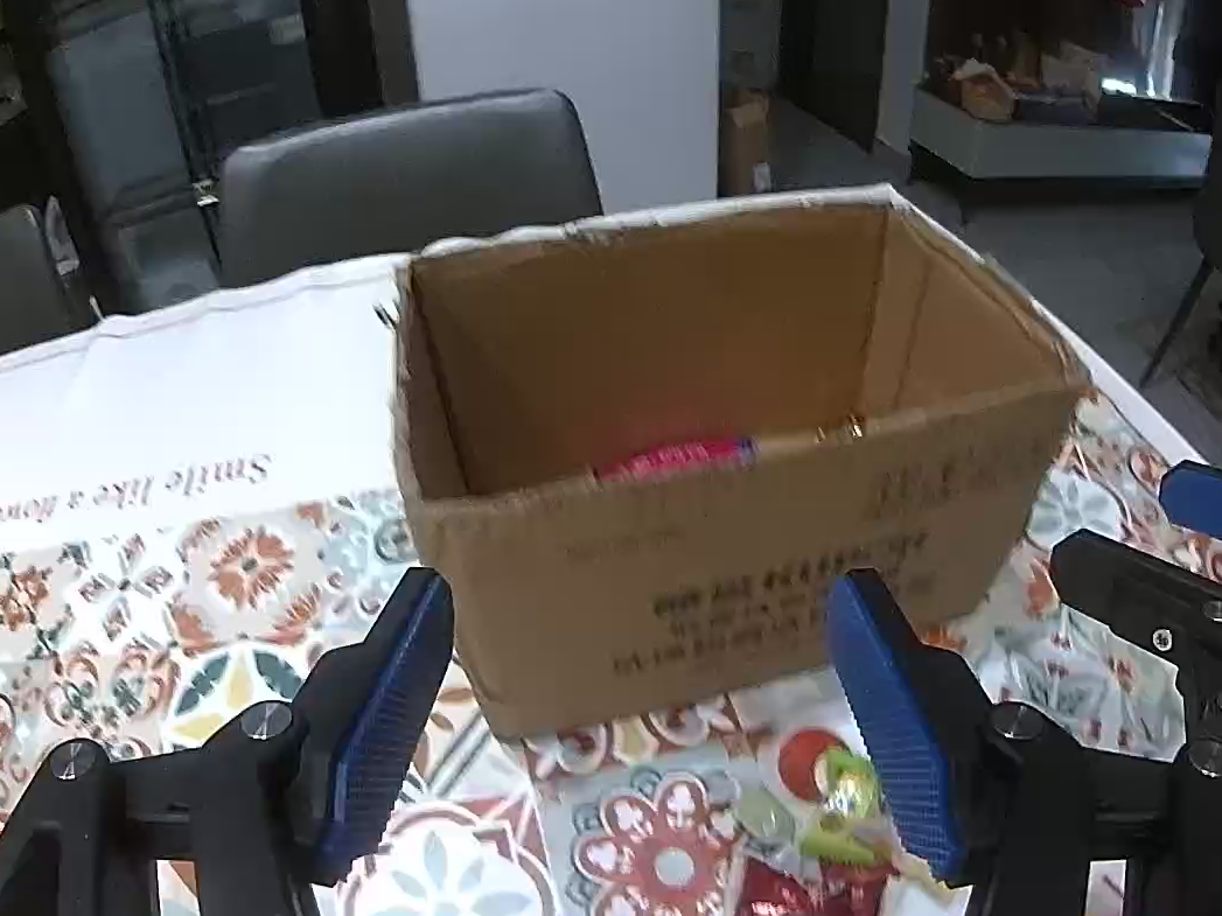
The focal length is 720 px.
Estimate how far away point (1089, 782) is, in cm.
6.4
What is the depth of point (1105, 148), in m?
2.15
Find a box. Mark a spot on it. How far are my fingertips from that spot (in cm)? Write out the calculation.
Where the fingertips would meet: pixel (638, 584), depth ≈ 13.1 cm
Box: pixel (898, 386), depth ≈ 35.2 cm
Forward = object depth − fingertip depth = 35.2 − 13.1 = 22.1 cm
Right of the fingertips ≈ 13.2 cm
Down from the fingertips ≈ -4.1 cm
Distance = √(forward² + right² + down²) = √(22.1² + 13.2² + (-4.1)²) = 26.1 cm
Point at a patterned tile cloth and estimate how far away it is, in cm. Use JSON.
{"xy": [542, 876], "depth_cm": 23.0}
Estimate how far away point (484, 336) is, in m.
0.31
